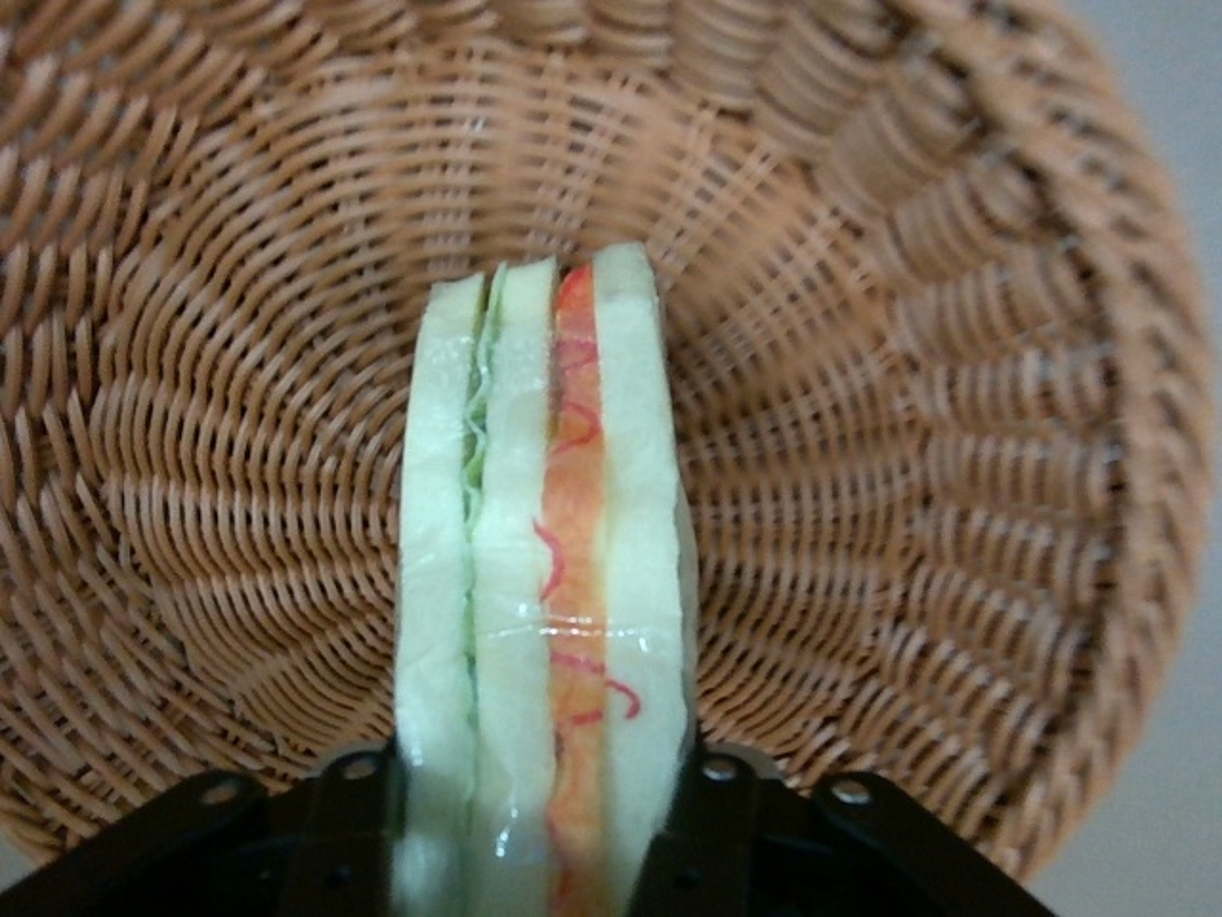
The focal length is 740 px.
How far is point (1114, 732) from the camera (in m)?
0.151
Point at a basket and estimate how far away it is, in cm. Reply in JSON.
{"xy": [902, 211], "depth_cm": 15.2}
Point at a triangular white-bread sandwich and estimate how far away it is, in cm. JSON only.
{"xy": [545, 667], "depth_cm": 11.8}
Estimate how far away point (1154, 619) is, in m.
0.143
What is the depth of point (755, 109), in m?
0.155
